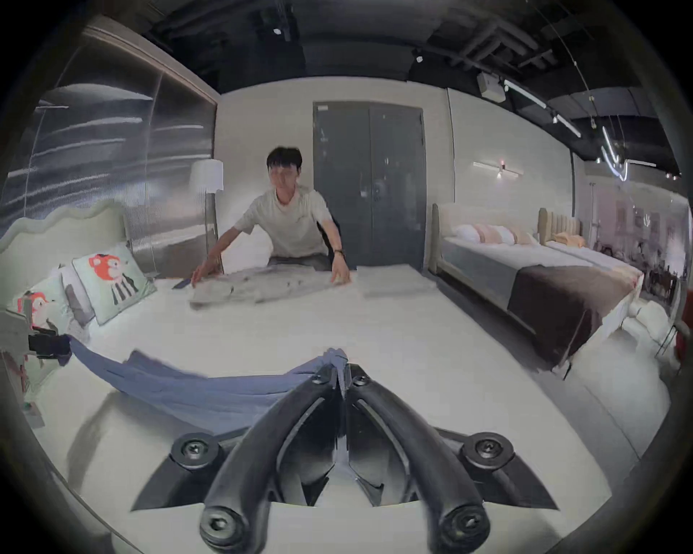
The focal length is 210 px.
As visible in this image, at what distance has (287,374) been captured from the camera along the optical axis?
1.171 ft

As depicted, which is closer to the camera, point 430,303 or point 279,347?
point 279,347

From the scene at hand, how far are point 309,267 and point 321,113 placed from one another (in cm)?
215.5

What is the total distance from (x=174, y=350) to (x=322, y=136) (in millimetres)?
2579

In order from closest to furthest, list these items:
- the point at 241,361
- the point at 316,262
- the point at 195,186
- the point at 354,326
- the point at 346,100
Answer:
the point at 241,361
the point at 354,326
the point at 316,262
the point at 195,186
the point at 346,100

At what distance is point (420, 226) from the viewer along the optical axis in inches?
100.82

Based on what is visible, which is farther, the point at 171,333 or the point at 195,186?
the point at 195,186

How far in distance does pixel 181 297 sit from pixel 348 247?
6.750ft

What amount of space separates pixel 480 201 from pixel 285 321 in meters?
3.062

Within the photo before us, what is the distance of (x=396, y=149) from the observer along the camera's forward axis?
221.3cm

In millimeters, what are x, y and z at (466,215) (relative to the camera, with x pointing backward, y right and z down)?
(-2286, 1544, -810)

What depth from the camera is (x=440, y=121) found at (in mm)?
2072

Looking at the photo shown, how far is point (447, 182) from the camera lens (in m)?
2.363

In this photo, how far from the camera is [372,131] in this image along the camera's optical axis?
212.4cm

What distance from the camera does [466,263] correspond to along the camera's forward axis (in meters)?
1.852

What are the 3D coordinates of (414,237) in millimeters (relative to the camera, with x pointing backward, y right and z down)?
(-2612, 902, -543)

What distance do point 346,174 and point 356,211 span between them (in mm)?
473

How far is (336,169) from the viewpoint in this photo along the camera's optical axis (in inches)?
89.13

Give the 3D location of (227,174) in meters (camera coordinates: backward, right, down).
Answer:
(-2.132, -1.525, -1.327)

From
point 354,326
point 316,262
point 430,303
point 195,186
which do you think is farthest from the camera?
point 195,186

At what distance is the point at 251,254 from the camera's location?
240.1cm

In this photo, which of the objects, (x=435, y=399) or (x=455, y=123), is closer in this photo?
(x=435, y=399)

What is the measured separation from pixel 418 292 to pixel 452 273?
1.661m
